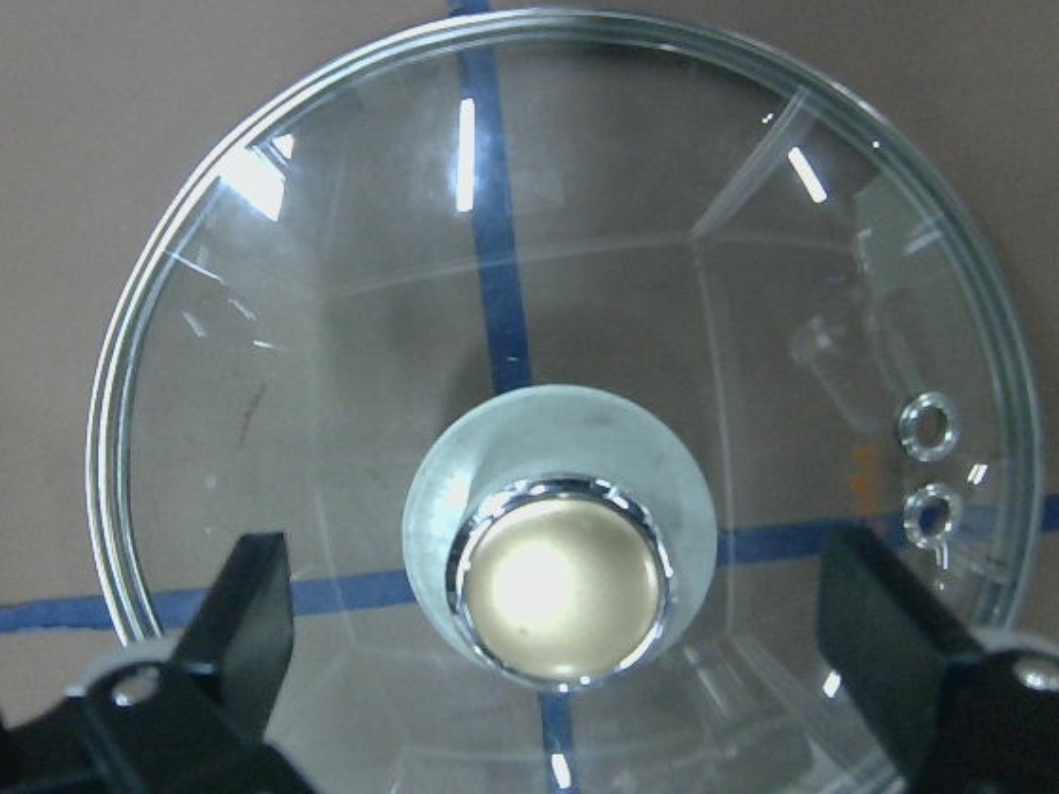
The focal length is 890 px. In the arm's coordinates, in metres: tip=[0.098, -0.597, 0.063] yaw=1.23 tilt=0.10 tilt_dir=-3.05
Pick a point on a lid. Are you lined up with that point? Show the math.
Lid: at (553, 312)
Going straight down, the gripper lands at: (553, 545)
Offset right in the image ~ 0.001 m
Offset up in the image ~ 0.035 m
Image right, in the arm's axes = (cos(yaw), sin(yaw)) = (cos(1.23), sin(1.23)) = (0.334, 0.942)
Image up, in the arm's axes = (-sin(yaw), cos(yaw)) = (-0.942, 0.334)
Move = offset right * image right + offset up * image up = 0.001 * (0.334, 0.942) + 0.035 * (-0.942, 0.334) = (-0.033, 0.013) m
Target = tip + move = (0.098, -0.597) + (-0.033, 0.013) = (0.065, -0.584) m
Length of the move = sqrt((-0.033)**2 + 0.013**2) = 0.035 m
Lined up (within 0.02 m)? 0.035 >= 0.02, so no
